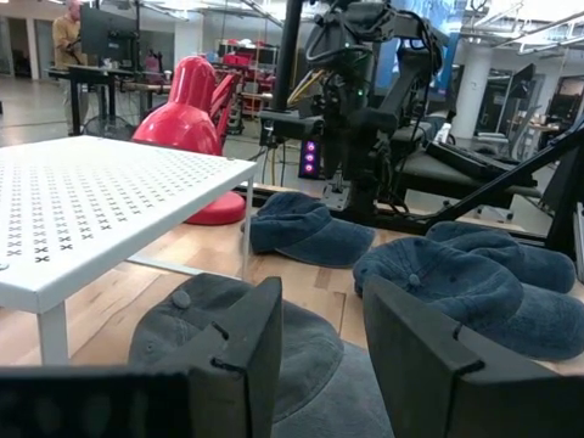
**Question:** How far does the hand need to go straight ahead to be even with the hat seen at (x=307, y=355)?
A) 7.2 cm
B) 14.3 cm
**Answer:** B

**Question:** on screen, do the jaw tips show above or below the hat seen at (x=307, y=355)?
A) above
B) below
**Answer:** A

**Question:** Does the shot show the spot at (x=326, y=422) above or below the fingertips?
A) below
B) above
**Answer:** A

